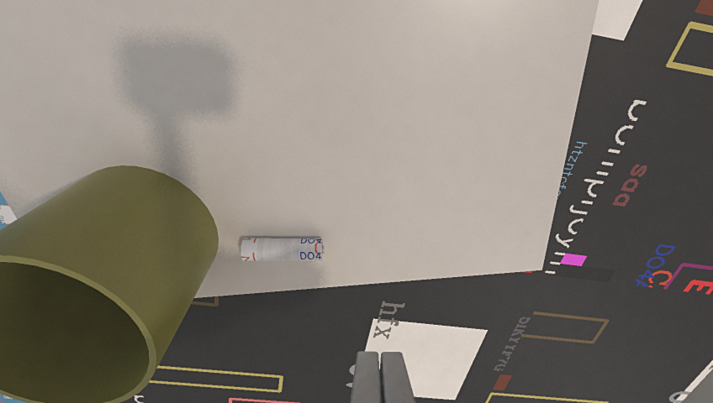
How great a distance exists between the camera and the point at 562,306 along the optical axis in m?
0.269

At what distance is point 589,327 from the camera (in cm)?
28.1

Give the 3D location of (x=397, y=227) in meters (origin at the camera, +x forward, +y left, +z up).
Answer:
(0.230, -0.026, -0.017)

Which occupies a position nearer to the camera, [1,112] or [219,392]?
[1,112]

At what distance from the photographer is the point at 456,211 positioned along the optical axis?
226 mm

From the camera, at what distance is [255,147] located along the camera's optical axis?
202 millimetres

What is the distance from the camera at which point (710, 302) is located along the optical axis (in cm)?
27.3

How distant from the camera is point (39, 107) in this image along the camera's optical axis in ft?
0.616

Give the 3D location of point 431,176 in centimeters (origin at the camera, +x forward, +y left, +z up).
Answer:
(21.4, -4.5, 1.5)

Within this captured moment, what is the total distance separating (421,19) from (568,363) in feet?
0.979

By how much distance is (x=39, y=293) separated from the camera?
193mm

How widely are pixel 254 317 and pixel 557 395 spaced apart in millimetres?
279

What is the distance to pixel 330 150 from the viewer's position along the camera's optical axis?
204mm

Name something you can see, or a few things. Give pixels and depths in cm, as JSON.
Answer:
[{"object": "mug", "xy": [116, 253], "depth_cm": 14.9}, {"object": "battery", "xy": [282, 249], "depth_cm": 21.9}]

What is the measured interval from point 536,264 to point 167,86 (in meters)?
0.255

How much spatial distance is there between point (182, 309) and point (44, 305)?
8.4 cm

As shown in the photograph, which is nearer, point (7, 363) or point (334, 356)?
point (7, 363)

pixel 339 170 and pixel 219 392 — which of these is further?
pixel 219 392
